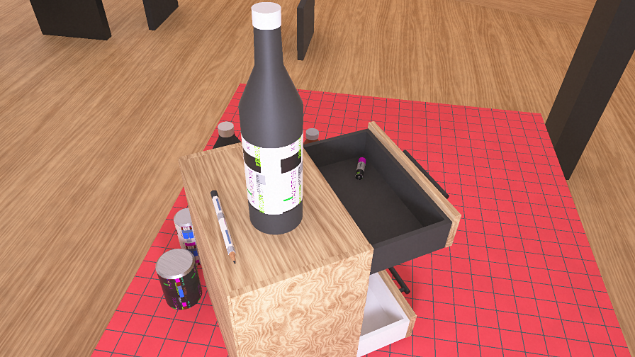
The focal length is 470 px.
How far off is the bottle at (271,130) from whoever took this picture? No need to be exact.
530mm
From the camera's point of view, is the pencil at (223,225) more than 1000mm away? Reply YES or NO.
NO
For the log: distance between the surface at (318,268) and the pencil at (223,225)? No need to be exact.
145mm
